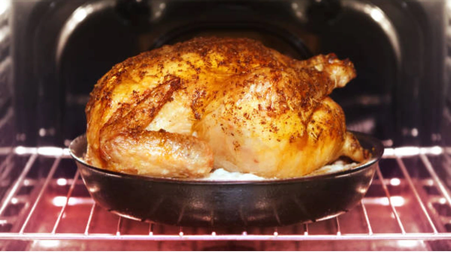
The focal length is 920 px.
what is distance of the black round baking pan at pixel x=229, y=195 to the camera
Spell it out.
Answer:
Thirty-four inches
